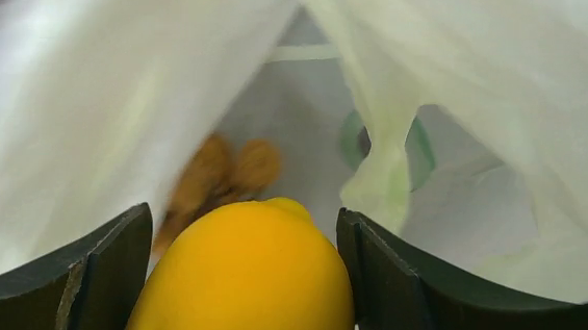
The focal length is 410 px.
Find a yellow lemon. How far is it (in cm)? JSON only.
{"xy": [239, 328], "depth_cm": 9.2}
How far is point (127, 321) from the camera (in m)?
0.11
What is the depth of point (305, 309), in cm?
9.9
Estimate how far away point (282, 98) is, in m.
0.23
